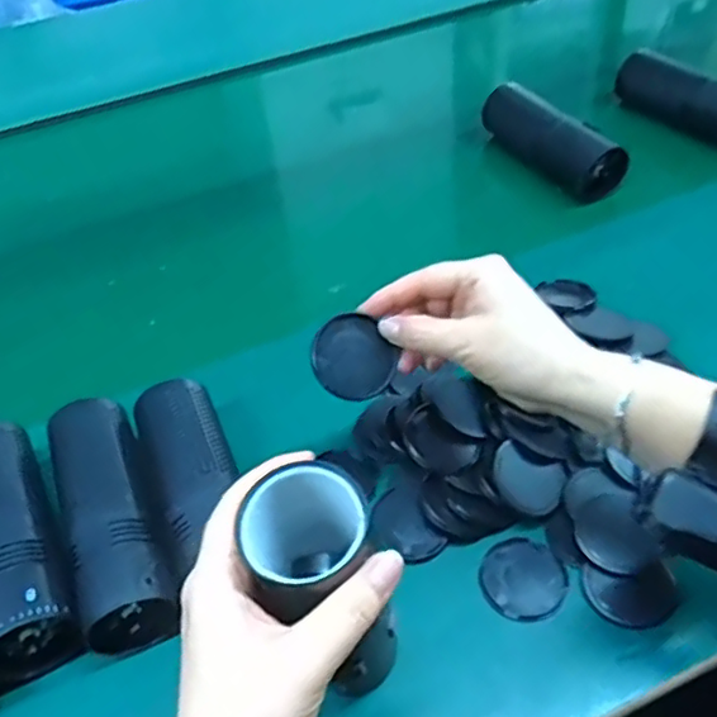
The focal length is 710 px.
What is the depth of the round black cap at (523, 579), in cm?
42.8
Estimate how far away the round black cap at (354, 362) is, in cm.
41.4
